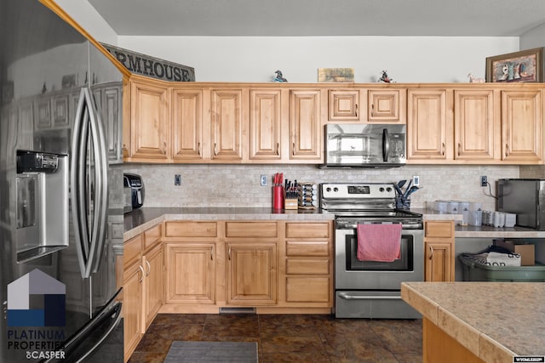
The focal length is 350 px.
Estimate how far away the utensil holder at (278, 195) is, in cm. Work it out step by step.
Opposite edges: (278, 184), (278, 210)
Real size ≈ 26.7 cm
Size in the image = 210 - 184 = 26 px
Depth = focal length × real size / size in the image = 350 × 26.7 / 26 = 359.4 cm
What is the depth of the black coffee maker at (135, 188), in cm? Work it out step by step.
Opposite edges: (132, 173), (137, 209)
Real size ≈ 35.0 cm
Size in the image = √((137 - 132)² + (209 - 173)²) = 36 px
Depth = focal length × real size / size in the image = 350 × 35.0 / 36 = 340.3 cm
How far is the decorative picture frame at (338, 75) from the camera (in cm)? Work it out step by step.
Opposite edges: (317, 75), (354, 75)
Real size ≈ 39.7 cm
Size in the image = 354 - 317 = 37 px
Depth = focal length × real size / size in the image = 350 × 39.7 / 37 = 375.5 cm
